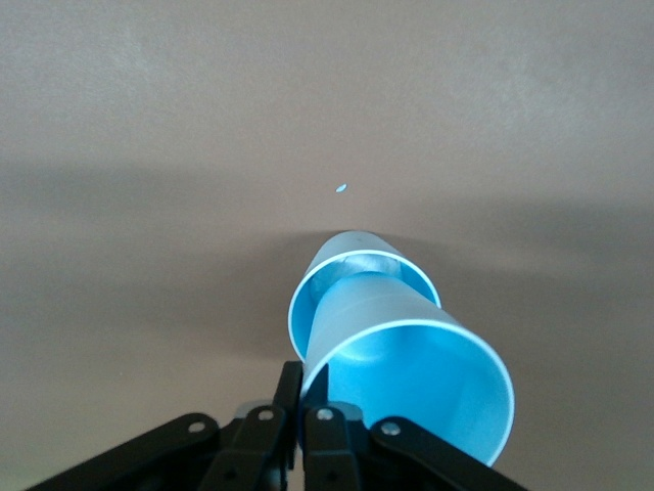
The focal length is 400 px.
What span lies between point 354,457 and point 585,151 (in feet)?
0.810

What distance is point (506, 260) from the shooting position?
0.269 meters

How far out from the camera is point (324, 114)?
244mm

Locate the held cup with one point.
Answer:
(409, 380)

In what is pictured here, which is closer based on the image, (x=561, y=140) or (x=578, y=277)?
(x=561, y=140)

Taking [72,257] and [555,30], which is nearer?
[555,30]

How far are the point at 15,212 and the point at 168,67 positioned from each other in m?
0.143

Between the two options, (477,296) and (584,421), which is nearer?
(477,296)

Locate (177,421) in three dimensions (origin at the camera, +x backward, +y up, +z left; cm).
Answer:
(-11.3, -4.9, 4.4)

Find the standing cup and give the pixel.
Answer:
(353,258)

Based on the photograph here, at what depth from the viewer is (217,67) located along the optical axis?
0.776 feet

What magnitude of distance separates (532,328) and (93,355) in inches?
12.69

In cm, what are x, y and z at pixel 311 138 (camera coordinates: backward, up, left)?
(-24.8, 7.0, 1.2)

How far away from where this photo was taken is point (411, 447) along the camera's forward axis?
10.2cm

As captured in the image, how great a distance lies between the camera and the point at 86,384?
29.8 cm

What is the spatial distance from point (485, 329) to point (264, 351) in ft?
0.529

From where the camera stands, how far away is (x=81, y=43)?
233 mm

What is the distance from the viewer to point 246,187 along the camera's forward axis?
257mm

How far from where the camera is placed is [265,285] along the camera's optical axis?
0.904 ft
